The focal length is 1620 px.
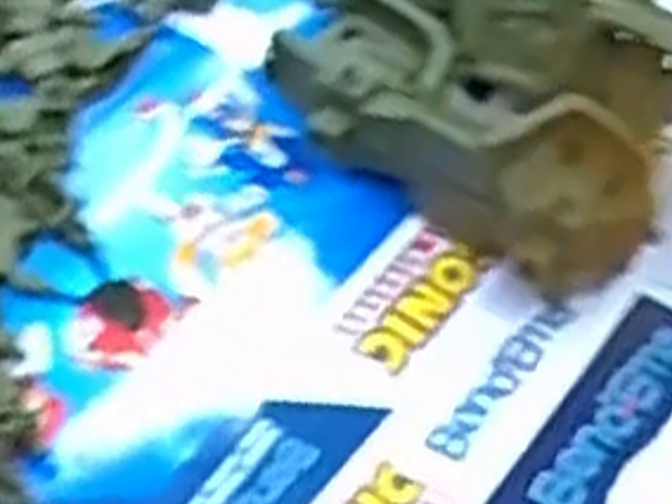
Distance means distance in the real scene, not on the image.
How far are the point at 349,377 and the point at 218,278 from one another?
7.5 cm

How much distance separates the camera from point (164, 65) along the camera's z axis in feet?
2.530

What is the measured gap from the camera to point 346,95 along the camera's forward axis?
69.7 centimetres

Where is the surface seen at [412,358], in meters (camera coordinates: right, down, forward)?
(0.032, 0.044, 0.681)

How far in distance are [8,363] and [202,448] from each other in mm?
89

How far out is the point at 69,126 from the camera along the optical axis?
724 millimetres

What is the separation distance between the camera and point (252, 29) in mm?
801

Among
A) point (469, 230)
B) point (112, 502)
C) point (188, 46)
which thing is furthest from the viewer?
point (188, 46)

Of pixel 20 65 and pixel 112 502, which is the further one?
pixel 20 65

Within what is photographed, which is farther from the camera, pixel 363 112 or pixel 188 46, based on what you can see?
pixel 188 46

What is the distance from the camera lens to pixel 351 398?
676 millimetres

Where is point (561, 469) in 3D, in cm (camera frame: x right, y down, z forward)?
(9.0, 8.7, 65.3)

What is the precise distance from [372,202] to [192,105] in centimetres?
9.8

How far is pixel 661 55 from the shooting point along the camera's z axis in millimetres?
730

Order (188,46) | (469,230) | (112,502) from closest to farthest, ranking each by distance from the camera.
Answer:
(112,502) < (469,230) < (188,46)

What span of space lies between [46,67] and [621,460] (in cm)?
31.2

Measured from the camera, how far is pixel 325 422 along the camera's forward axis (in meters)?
0.659

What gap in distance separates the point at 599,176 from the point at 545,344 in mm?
75

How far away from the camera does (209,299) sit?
70.4cm

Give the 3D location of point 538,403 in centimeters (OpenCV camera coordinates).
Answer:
(8.3, 6.2, 67.2)

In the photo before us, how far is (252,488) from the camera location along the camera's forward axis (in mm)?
633

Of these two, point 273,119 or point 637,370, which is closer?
point 637,370

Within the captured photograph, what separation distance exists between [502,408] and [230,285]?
130 millimetres
